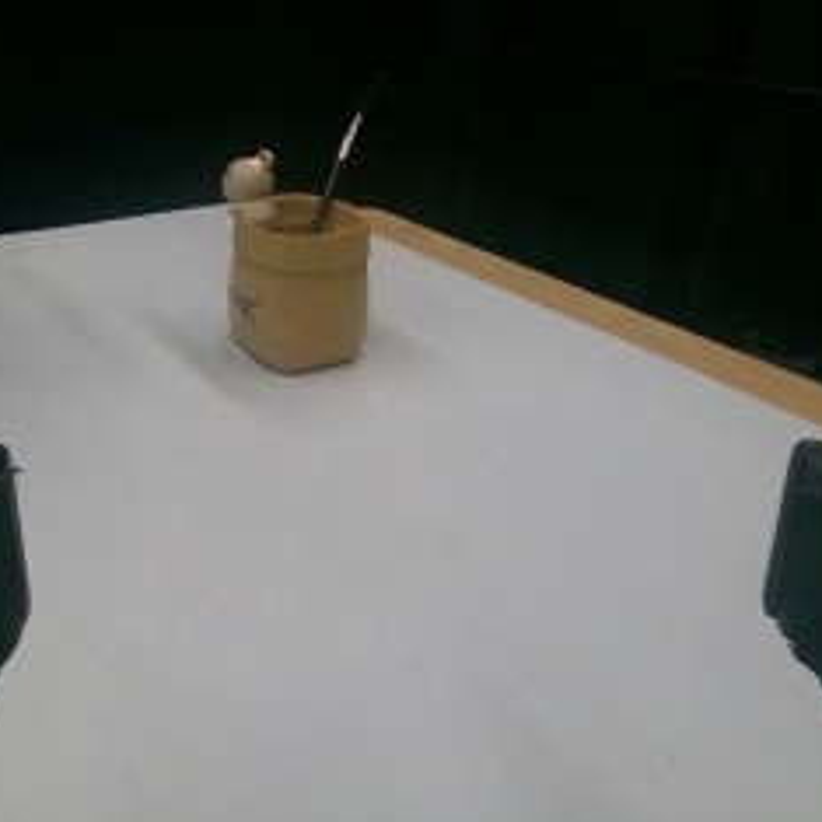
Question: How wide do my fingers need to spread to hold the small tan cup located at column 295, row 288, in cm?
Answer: 7.1

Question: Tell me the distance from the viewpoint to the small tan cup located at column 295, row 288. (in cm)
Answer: 38.8

